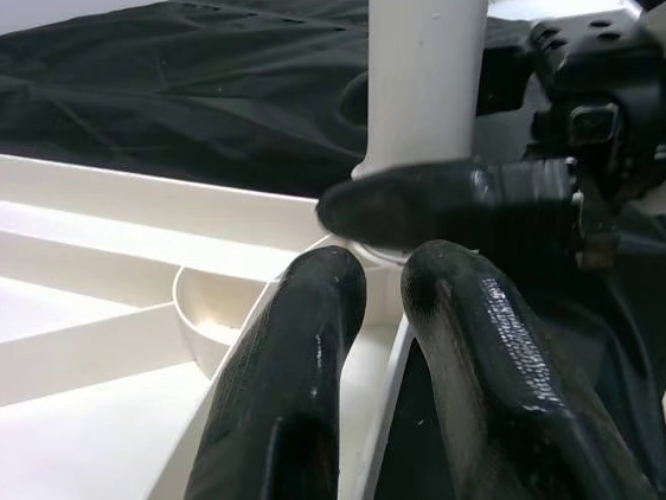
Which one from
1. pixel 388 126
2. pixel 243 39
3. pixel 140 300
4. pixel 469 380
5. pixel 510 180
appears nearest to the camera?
pixel 469 380

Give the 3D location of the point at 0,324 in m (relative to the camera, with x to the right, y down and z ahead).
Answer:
(-0.133, 0.030, 0.191)

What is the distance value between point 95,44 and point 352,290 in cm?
44.6

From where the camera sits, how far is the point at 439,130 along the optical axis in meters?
0.15

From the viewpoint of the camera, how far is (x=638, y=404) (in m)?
0.17

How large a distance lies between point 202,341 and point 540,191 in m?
0.12

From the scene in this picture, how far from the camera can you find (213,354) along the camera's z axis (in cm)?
16.6

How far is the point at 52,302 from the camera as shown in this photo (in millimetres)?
201

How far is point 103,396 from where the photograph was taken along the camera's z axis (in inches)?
6.58

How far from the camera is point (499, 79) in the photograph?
0.17m

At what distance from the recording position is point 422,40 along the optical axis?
0.14m

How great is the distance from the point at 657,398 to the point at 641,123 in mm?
111

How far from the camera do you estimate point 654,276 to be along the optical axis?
208 mm

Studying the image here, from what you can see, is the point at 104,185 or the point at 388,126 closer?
the point at 388,126

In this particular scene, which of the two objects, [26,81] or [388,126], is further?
[26,81]

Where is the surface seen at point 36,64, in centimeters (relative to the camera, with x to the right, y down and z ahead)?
(-24.1, -15.1, 38.3)

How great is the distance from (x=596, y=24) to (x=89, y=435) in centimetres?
20.9

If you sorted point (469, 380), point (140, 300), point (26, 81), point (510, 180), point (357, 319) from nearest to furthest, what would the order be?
point (469, 380)
point (357, 319)
point (510, 180)
point (140, 300)
point (26, 81)

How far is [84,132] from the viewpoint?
298mm

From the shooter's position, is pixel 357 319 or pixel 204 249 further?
pixel 204 249

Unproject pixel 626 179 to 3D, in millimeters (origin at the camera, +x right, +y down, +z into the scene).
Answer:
(86, -21, 137)

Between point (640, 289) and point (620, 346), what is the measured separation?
0.113 feet

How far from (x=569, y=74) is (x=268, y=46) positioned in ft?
1.13
